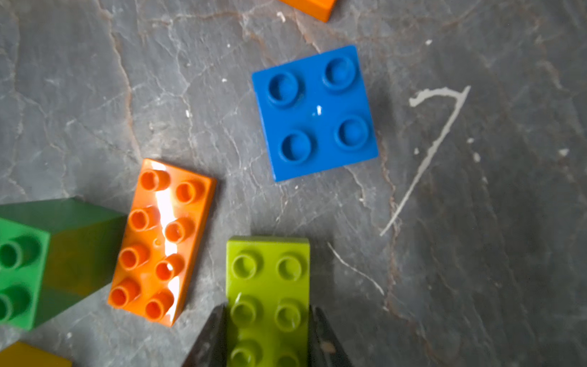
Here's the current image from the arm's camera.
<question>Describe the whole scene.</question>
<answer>Several colourful plastic toy bricks lie spread out on a dark grey surface with pale, stone-like veins. A blue brick, an orange brick and a green brick can be seen, with other pieces cut off by the edges of the photo. At the bottom, dark gripper fingers are on either side of a lime-green brick.</answer>
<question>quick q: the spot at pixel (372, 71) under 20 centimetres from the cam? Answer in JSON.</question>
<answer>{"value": true}</answer>
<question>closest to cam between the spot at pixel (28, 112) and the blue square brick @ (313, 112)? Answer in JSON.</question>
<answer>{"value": "blue square brick @ (313, 112)"}</answer>
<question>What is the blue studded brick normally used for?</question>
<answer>It is a toy brick used for building things by clipping it together with other bricks.</answer>
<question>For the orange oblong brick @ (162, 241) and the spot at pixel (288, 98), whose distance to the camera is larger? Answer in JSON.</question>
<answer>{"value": "orange oblong brick @ (162, 241)"}</answer>
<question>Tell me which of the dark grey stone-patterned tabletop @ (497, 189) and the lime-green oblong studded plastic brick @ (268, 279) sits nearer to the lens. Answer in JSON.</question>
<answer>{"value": "lime-green oblong studded plastic brick"}</answer>
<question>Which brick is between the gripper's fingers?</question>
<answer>The lime-green brick</answer>
